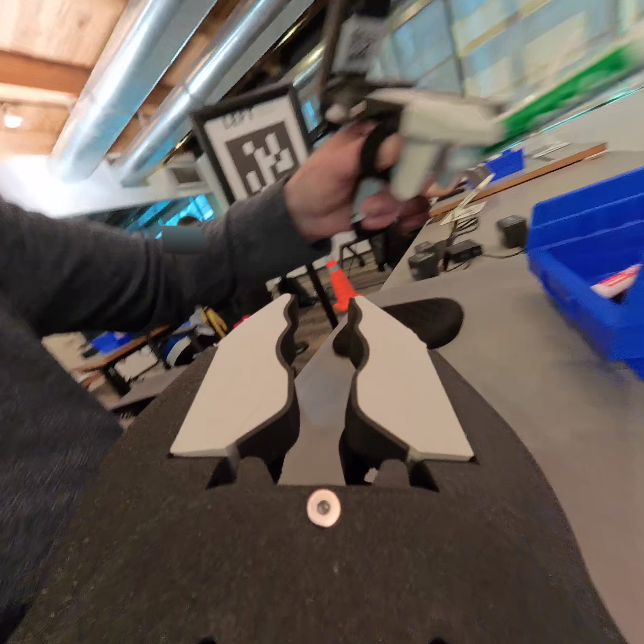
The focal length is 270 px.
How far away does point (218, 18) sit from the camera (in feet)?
9.94

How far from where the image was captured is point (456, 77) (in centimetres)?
372.8

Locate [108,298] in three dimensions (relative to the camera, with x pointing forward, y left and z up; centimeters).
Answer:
(32.9, 26.0, 2.9)

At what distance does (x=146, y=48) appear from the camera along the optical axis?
2.39 meters

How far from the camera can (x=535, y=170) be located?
1309mm

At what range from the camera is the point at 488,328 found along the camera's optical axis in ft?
1.03

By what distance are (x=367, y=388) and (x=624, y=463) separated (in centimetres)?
18.1

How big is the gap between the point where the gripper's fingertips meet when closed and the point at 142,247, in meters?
0.32

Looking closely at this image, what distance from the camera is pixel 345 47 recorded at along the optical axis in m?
0.21

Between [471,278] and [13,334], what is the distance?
0.58m

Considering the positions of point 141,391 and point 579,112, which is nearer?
point 141,391

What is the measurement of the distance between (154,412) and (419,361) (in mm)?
78

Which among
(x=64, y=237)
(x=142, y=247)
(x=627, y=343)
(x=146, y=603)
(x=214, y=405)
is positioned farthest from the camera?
(x=142, y=247)

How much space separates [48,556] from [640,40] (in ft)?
1.47

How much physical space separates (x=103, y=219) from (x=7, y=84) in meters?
2.43

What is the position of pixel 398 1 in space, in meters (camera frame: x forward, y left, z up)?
(3.127, -0.883, 3.709)

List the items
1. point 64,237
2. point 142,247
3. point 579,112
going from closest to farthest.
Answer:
point 64,237
point 142,247
point 579,112

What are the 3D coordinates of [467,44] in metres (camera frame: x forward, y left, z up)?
(3.537, -1.908, 3.633)

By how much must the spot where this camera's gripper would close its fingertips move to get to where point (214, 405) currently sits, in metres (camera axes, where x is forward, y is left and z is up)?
(-0.071, 0.029, -0.033)

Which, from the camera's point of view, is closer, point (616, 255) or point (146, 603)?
point (146, 603)

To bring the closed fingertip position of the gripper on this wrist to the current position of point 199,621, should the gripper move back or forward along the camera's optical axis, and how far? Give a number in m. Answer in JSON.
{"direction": "back", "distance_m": 0.105}

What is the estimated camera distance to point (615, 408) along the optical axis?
0.584ft

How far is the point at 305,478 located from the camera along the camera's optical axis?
232mm

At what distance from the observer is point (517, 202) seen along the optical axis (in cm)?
102.3

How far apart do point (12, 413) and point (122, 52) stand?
3.66 metres

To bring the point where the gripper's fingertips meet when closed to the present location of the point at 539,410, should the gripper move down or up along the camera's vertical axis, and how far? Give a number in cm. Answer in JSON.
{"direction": "down", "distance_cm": 7.6}

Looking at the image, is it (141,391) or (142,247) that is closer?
(142,247)
